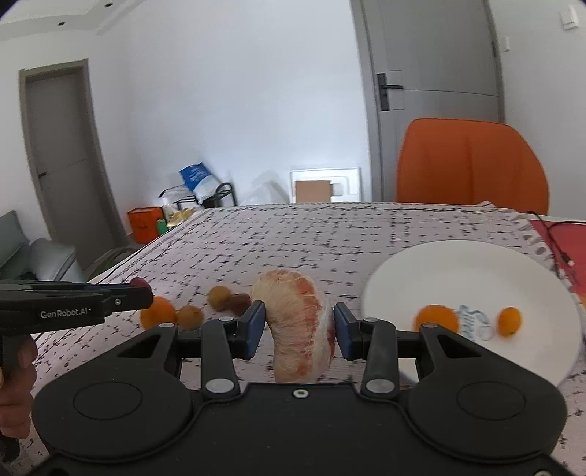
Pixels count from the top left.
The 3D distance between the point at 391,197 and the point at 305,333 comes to 1.67 metres.
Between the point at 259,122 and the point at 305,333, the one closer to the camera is the point at 305,333.
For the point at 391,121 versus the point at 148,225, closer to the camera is the point at 391,121.
